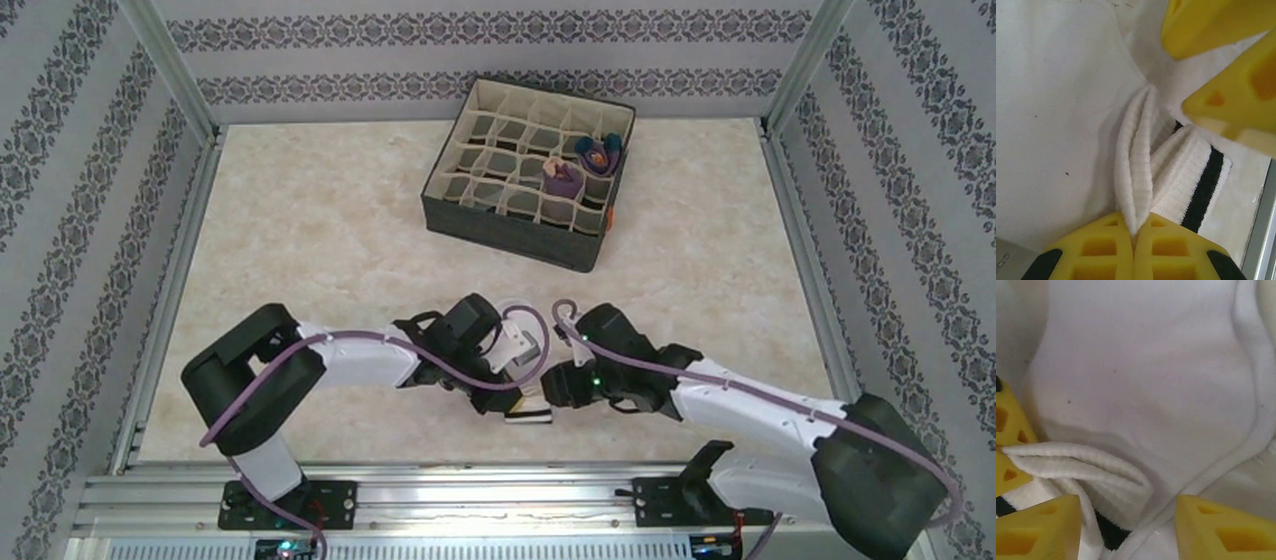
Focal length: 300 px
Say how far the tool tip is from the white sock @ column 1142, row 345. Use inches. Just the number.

2.6

